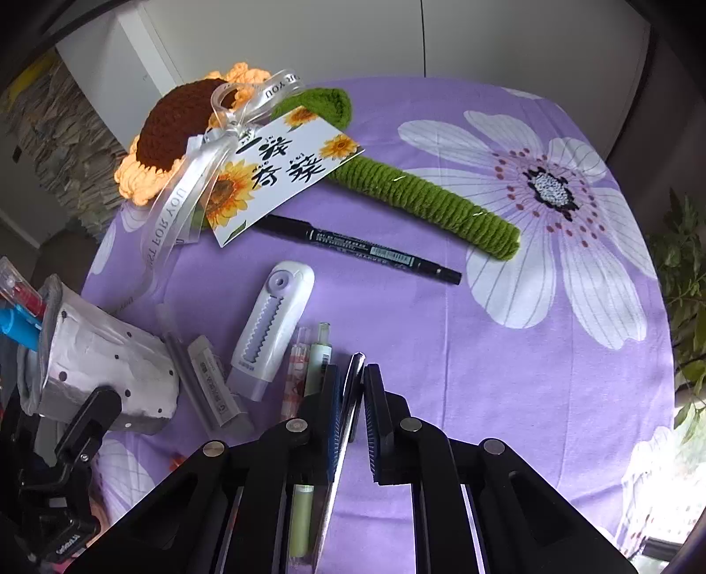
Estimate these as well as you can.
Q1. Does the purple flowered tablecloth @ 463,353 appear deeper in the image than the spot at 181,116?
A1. Nope

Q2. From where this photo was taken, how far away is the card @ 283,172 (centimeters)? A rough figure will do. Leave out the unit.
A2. 16

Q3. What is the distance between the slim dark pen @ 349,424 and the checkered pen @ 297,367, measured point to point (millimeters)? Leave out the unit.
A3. 38

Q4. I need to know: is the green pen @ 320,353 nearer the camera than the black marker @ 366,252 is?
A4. Yep

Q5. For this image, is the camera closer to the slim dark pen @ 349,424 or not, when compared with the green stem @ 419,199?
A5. Yep

